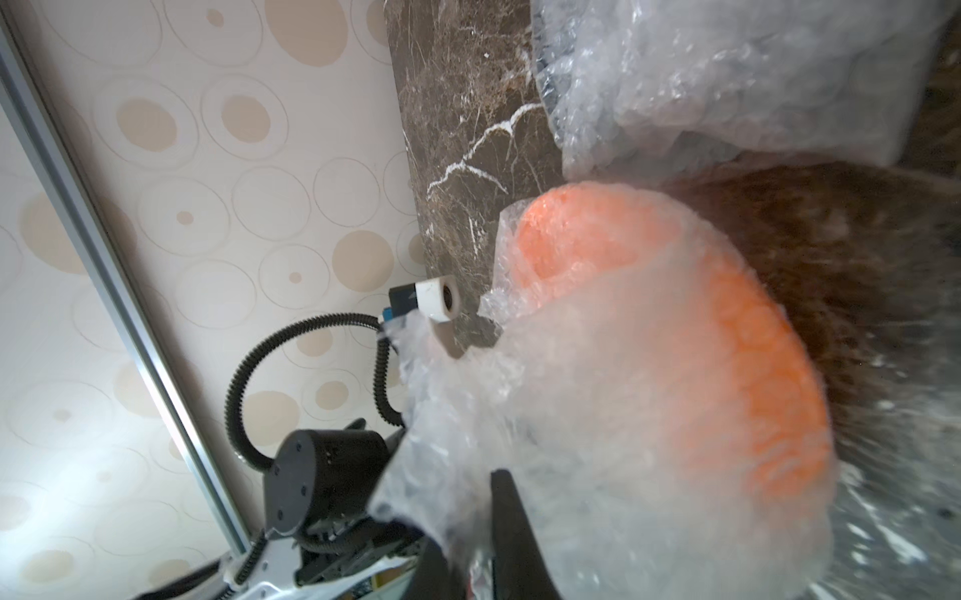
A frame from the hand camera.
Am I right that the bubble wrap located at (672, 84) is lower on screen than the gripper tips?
no

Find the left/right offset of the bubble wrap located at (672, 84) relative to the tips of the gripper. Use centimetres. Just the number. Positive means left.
-6.4

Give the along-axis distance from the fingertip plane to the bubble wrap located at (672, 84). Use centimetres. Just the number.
6.9

